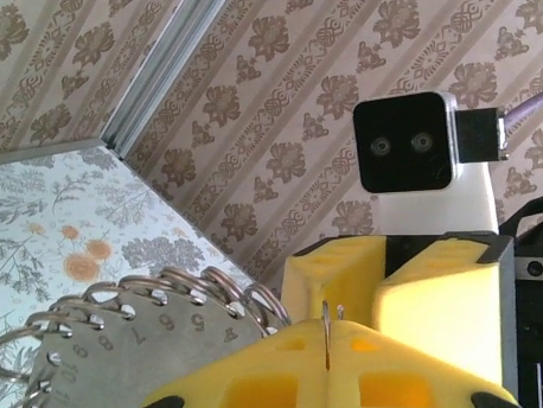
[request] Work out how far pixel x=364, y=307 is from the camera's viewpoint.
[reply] 148 mm
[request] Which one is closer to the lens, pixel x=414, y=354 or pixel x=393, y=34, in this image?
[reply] Pixel x=414, y=354
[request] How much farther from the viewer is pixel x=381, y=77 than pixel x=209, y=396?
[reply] 590 mm
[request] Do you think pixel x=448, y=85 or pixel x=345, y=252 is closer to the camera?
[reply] Pixel x=345, y=252
